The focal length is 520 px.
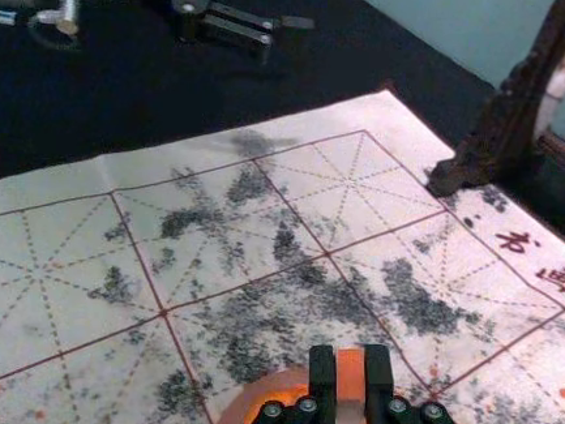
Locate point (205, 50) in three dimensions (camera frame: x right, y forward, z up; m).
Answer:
(-0.069, 0.469, 0.147)

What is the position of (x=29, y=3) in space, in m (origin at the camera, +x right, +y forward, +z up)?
(-0.132, 0.276, 0.110)

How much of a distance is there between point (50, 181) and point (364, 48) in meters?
0.319

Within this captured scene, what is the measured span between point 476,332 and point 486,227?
0.087 m

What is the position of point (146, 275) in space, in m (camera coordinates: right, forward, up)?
(-0.072, 0.284, -0.034)

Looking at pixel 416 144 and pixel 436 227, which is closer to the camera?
pixel 436 227

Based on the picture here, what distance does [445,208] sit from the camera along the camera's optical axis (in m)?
0.343

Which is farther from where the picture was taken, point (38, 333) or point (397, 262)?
point (397, 262)

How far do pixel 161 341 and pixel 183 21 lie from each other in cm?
16.1

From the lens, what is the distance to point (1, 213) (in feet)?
1.009

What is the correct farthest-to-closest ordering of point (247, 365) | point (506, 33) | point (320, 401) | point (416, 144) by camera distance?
point (506, 33) → point (416, 144) → point (247, 365) → point (320, 401)

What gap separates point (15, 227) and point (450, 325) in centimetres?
24.9

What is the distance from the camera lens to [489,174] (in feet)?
1.165

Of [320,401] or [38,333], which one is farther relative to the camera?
[38,333]

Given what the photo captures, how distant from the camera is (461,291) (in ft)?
0.956

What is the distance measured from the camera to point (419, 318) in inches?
10.86

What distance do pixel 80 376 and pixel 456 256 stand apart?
0.216m

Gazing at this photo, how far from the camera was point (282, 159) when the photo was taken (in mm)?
366

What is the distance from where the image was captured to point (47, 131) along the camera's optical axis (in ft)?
1.205

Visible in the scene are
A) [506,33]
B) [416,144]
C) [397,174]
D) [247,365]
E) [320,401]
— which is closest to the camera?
[320,401]

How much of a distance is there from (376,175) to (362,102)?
0.303 ft

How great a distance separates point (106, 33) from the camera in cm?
47.7

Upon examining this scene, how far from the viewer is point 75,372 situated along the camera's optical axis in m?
0.243
